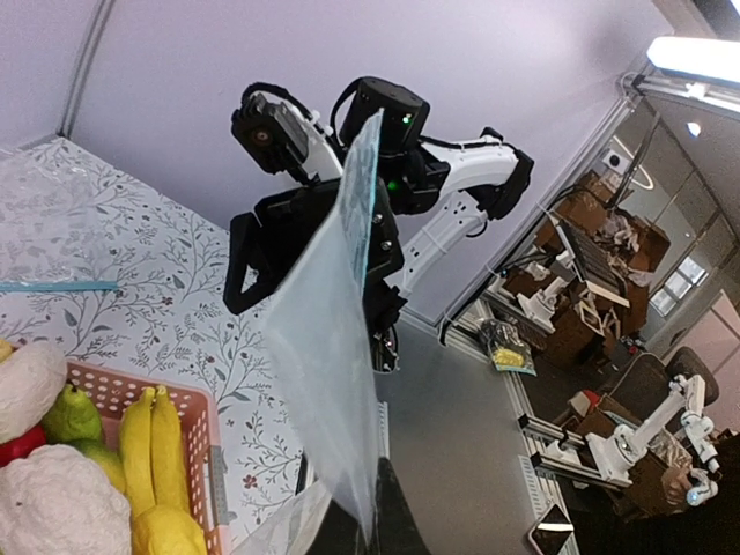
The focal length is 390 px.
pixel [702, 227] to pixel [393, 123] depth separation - 140.1 inches.
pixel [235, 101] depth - 27.2 inches.
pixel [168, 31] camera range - 24.3 inches.
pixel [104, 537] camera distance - 6.7 inches.
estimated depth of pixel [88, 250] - 19.8 inches.
